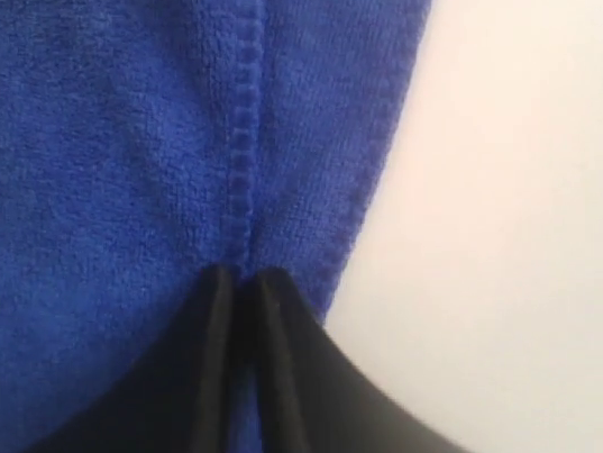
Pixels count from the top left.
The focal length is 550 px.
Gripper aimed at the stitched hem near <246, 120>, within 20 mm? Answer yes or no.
no
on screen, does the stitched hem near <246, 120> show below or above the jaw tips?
above
